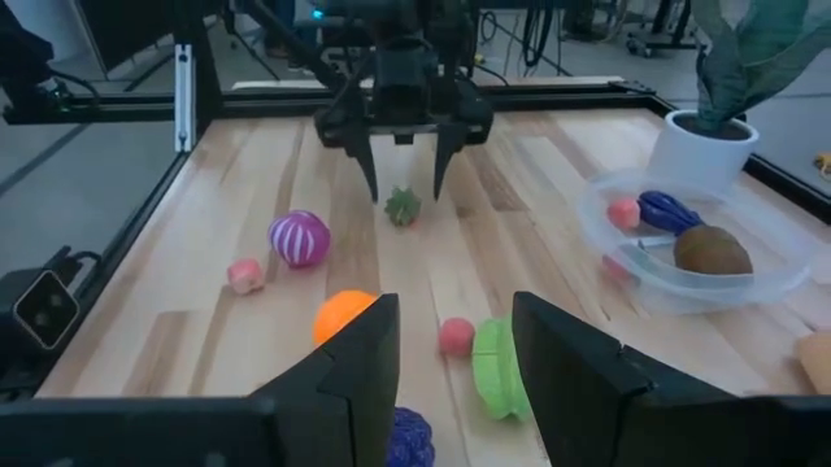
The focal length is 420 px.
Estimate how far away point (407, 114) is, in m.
0.433
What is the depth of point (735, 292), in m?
0.305
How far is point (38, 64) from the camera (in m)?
0.595
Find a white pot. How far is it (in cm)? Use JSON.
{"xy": [699, 161], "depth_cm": 46.5}
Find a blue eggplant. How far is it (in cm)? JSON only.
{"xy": [665, 213], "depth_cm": 41.2}
